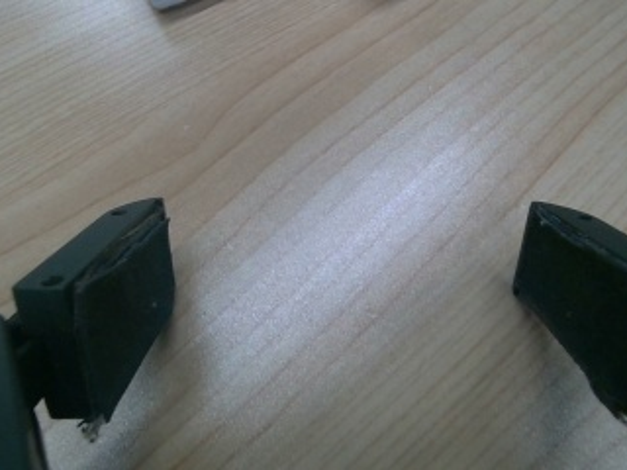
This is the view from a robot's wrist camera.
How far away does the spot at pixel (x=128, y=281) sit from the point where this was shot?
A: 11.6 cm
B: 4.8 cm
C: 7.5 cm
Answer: C
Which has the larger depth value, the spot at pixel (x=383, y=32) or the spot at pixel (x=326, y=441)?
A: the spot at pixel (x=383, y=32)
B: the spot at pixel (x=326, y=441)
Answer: A
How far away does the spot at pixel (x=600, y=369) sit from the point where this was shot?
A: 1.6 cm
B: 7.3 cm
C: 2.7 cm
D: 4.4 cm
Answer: B
